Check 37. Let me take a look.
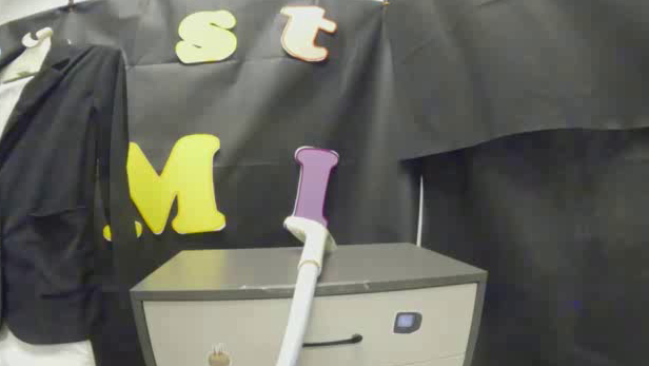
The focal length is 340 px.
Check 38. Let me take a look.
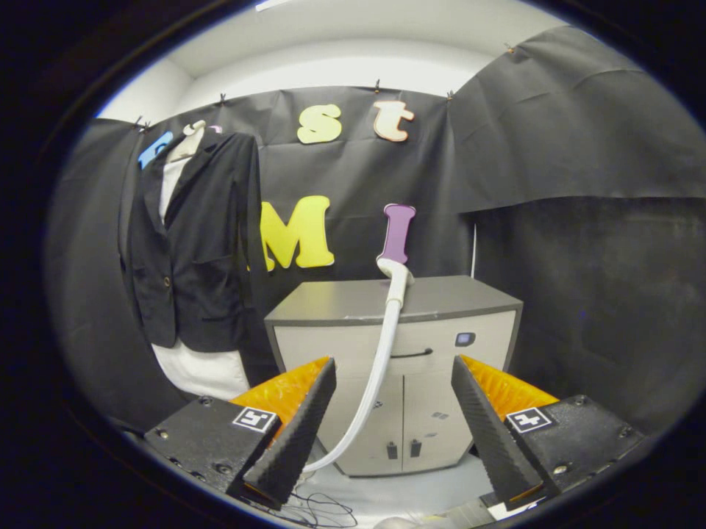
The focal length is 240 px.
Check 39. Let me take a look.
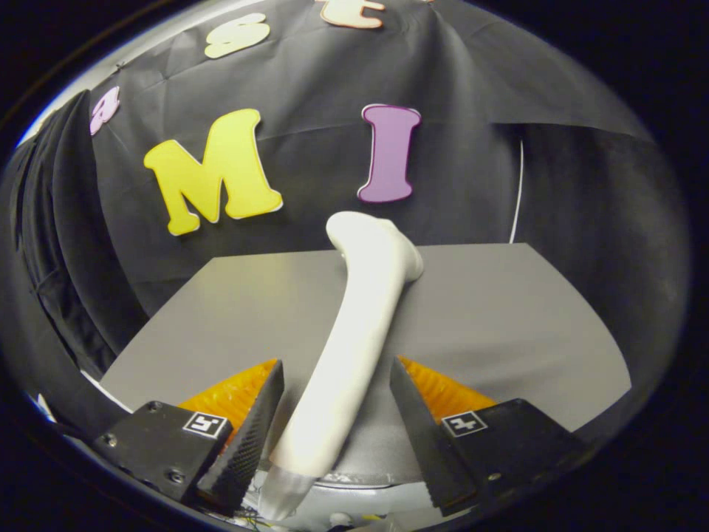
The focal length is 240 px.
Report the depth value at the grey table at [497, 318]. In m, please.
0.169 meters
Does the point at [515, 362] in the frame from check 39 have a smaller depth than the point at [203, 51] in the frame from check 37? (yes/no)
yes
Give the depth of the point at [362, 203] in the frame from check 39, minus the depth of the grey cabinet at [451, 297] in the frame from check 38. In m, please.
0.084 meters
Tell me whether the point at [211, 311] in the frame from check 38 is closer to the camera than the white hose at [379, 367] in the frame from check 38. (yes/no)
no
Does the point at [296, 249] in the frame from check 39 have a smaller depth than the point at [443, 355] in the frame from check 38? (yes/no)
no
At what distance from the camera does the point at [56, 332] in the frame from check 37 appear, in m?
0.351 meters
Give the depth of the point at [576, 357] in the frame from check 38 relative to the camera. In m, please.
0.373 meters
